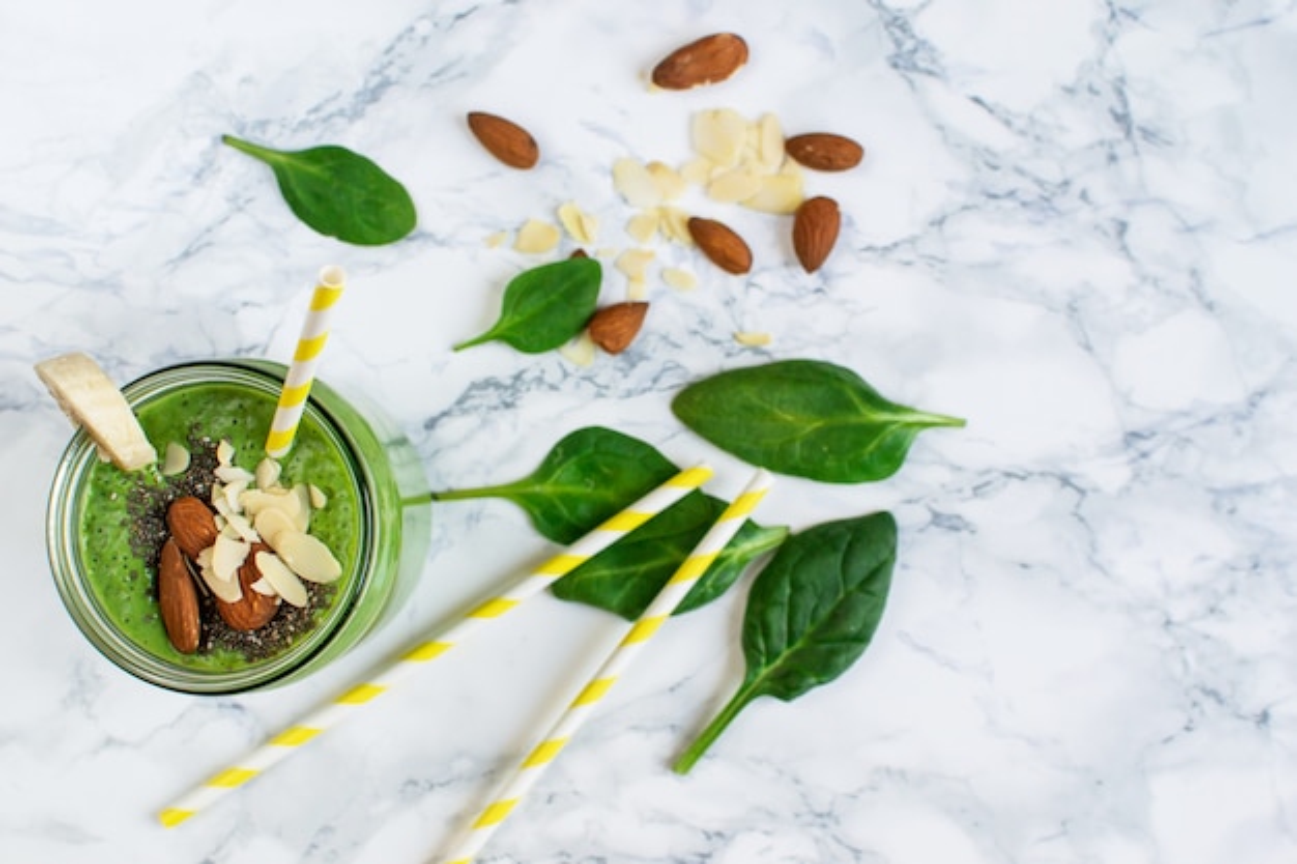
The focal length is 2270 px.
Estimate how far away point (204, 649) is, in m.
0.572
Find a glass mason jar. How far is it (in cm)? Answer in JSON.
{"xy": [315, 456], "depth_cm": 57.8}
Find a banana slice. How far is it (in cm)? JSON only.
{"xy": [98, 409], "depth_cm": 55.5}
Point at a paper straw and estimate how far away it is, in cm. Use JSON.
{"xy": [436, 647], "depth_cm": 60.9}
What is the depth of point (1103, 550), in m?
0.634
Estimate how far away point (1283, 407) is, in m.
0.632
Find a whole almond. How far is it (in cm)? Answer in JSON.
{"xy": [177, 599], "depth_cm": 56.7}
